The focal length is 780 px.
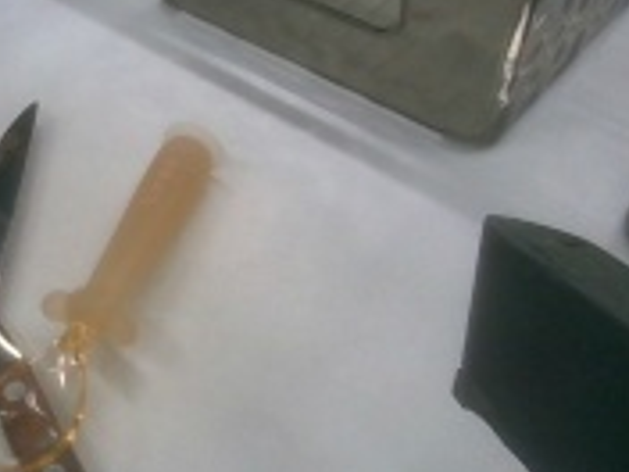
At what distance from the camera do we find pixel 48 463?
18.6cm

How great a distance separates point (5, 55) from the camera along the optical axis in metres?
0.297

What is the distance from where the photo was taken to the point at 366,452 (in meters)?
0.201

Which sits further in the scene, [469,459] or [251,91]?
[251,91]

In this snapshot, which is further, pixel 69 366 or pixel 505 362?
pixel 69 366

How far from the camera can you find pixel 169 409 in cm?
20.4

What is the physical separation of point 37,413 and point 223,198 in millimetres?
92

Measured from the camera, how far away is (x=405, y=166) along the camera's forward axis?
0.263 m

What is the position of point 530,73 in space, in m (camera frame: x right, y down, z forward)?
(0.064, -0.050, 0.257)

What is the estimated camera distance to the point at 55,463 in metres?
0.187

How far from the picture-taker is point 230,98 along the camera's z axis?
28.2cm

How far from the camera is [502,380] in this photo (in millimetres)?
100

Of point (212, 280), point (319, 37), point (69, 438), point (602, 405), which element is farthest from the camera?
point (319, 37)

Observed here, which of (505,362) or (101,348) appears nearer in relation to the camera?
(505,362)

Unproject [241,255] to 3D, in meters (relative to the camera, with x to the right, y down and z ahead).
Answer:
(-0.023, 0.006, 0.237)

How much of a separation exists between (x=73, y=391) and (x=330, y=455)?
7.0 cm

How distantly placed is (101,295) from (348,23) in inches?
4.79

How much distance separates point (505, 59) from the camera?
239 millimetres

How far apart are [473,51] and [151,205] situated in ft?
0.340

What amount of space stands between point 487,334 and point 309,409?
113 mm

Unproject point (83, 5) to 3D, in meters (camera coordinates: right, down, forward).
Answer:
(-0.098, -0.099, 0.319)

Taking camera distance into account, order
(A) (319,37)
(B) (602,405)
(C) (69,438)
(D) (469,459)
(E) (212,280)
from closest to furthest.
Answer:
(B) (602,405) < (C) (69,438) < (D) (469,459) < (E) (212,280) < (A) (319,37)

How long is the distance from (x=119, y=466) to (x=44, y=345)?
4.4cm
